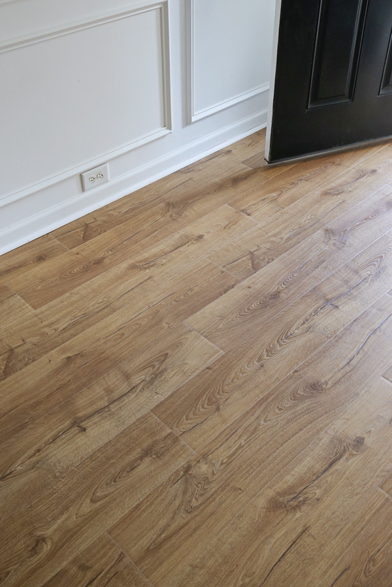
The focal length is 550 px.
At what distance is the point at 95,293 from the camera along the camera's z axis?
2070 millimetres

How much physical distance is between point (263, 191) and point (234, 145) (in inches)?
18.9

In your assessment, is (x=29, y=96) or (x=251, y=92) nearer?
(x=29, y=96)

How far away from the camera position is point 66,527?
4.56ft

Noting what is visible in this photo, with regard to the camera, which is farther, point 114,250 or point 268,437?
point 114,250

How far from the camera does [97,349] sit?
185 centimetres

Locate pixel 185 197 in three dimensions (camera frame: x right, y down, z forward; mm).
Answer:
(-50, -447, 2562)

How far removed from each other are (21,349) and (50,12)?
46.5 inches

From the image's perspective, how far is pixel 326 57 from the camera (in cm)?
252

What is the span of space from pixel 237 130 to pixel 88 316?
1.50 metres

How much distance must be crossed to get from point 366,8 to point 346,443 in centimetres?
194

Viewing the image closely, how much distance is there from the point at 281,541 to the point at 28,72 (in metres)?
1.73

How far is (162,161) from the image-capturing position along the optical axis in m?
2.67

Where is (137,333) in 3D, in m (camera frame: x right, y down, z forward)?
(-0.20, 0.14, 1.91)

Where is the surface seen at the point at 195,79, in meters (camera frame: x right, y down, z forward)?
(0.00, -1.00, 2.58)

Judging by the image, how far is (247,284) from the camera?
2.10 meters

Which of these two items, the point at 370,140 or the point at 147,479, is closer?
the point at 147,479

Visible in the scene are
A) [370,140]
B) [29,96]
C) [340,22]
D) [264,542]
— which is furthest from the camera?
[370,140]

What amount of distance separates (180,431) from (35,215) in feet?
3.83

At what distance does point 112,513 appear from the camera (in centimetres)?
142

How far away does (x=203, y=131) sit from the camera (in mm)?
2797

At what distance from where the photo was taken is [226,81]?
2.76 meters

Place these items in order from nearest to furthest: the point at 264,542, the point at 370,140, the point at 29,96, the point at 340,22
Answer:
1. the point at 264,542
2. the point at 29,96
3. the point at 340,22
4. the point at 370,140
